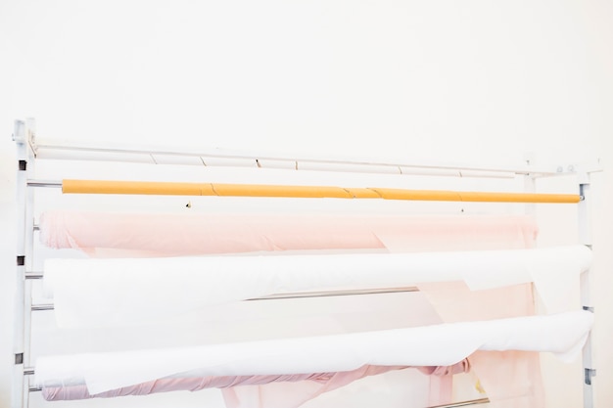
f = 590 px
point-to-point distance the point at 48,198–the pink fabric roll at 274,231 (cm)	71
further back: the white fabric roll at 325,353 or the point at 48,54	point at 48,54
the pink fabric roll at 274,231 distance from viewpoint (cm)	166
closer: the point at 427,340 or the point at 246,115	point at 427,340
distance between the horizontal metal bar at 297,158 and the white fabric roll at 325,353 (cm)	56
true distance the point at 427,340 to the point at 246,115 (cm)	95
